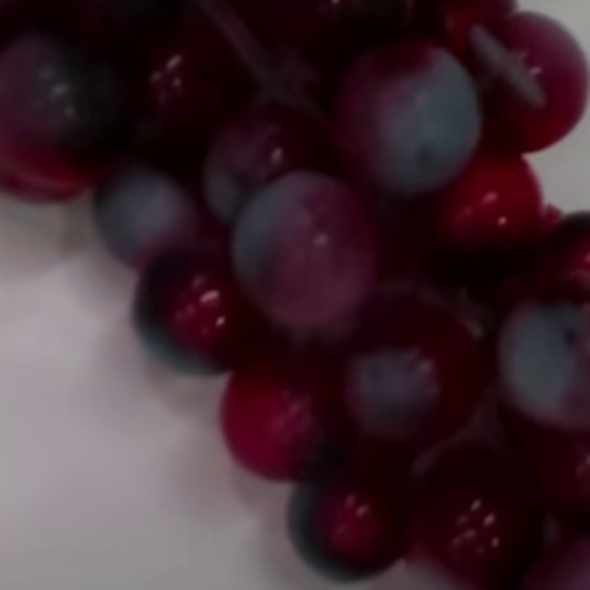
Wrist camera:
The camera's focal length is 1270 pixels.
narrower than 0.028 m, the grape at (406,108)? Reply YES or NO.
YES.
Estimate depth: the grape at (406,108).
14.5 cm.
